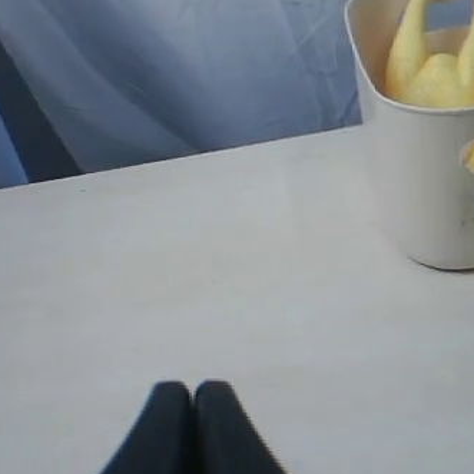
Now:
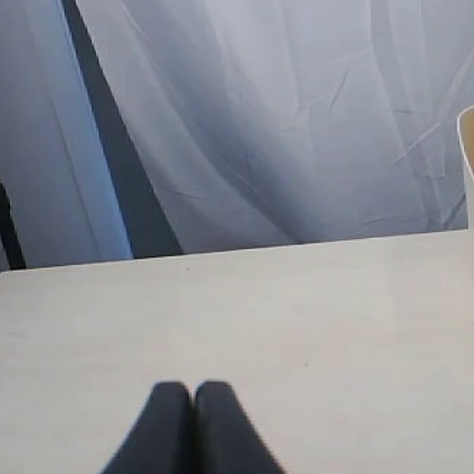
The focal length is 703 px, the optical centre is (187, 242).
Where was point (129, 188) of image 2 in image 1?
[13, 106]
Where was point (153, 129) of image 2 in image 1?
[30, 39]
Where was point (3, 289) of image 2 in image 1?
out of view
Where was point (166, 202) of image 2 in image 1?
[55, 118]
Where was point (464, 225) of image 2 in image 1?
[359, 120]
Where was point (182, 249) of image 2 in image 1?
[80, 168]
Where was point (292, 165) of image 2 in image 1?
[183, 69]
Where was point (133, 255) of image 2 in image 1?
[28, 179]
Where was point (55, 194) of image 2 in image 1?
out of view
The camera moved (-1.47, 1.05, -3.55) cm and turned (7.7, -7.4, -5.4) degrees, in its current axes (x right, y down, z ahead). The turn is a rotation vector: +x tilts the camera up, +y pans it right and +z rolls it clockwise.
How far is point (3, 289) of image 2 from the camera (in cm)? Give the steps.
Same point in image 1: out of view, so can't triangulate
Depth by eye ≈ 83.0 cm
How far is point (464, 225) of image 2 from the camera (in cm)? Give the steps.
Same point in image 1: (359, 120)
Lens distortion: small
Without the rotation = (359, 120) rotated by (-7.7, 7.4, 5.4) degrees = (463, 234)
Disparity in y = 234 - 225 = 9 px, too small to triangulate
Depth by eye ≈ 88.7 cm
